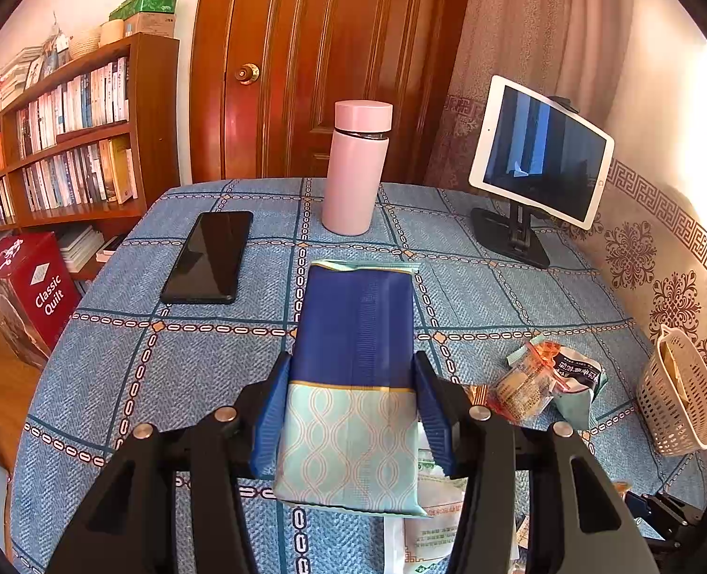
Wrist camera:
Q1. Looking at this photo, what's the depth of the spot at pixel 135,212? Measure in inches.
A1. 26.0 inches

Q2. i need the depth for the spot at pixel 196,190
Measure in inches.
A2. 16.0 inches

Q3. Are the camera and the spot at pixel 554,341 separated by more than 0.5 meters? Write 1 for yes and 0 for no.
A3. 0

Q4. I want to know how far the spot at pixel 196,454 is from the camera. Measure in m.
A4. 0.056 meters

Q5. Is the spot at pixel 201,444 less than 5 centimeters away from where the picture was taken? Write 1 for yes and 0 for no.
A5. 0

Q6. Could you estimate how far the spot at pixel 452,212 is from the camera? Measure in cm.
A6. 47.4 centimeters

